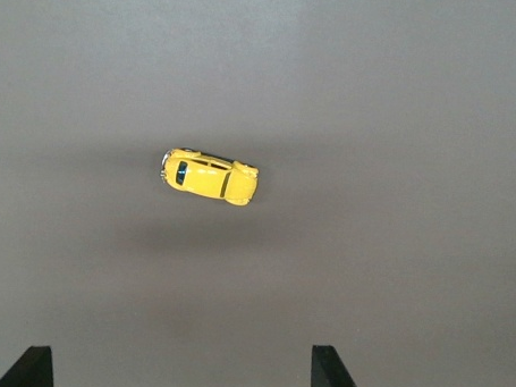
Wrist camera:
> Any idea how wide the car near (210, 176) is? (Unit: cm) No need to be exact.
To fit around the car near (210, 176), the fingers should spread 5 cm.
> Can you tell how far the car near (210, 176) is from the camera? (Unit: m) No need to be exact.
The distance between the lens and the car near (210, 176) is 0.48 m.
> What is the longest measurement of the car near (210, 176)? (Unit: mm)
Based on the photo, the length of the car near (210, 176) is estimated at 109 mm.
